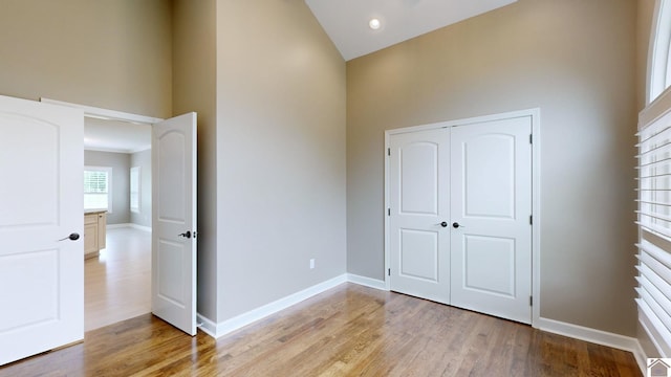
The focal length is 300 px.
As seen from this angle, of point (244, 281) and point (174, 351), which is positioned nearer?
point (174, 351)

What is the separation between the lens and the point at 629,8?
2.48m

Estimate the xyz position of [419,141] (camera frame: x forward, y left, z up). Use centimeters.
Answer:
(369, -104, 57)

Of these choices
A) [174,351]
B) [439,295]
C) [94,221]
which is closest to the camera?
[174,351]

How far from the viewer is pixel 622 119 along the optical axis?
8.26 ft

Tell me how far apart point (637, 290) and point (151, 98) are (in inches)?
178

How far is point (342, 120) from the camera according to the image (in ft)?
14.2

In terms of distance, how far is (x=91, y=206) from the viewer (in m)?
9.27

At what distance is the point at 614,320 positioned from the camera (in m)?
2.57

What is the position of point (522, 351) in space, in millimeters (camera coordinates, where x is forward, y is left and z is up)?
(2494, -1561, -1360)

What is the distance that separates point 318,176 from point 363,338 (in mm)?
2004

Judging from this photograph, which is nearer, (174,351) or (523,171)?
(174,351)

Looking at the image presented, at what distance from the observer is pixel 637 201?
7.35 feet

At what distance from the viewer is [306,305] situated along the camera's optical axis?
11.4 feet

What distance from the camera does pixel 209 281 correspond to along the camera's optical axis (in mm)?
2840

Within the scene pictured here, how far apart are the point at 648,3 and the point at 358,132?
2915mm

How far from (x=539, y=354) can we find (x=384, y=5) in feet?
12.6

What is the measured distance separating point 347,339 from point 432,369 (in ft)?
2.49

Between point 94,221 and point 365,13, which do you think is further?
point 94,221

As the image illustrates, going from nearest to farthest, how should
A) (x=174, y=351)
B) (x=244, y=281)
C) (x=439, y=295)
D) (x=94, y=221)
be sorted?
(x=174, y=351) < (x=244, y=281) < (x=439, y=295) < (x=94, y=221)

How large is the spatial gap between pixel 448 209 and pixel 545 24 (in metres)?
2.05

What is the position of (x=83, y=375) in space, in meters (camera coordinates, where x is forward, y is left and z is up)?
(2.15, 1.81, -1.35)

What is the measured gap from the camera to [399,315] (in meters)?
3.19
